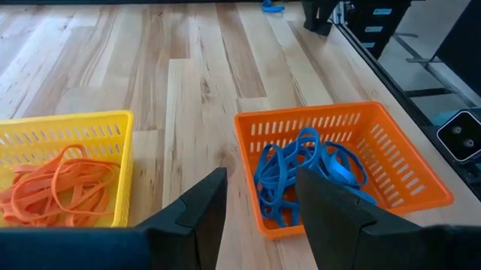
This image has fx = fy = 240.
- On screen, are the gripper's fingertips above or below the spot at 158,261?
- Above
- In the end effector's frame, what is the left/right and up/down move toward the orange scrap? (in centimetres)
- Left 15.9 centimeters / down 5.3 centimeters
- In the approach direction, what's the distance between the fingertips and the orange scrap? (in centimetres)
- 9.0 centimeters
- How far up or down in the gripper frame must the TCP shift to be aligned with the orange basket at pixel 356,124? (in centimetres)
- Down 2.1 centimeters
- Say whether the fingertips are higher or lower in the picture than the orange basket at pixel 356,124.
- Lower
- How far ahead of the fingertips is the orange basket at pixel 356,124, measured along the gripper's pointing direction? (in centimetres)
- 15.2 centimeters
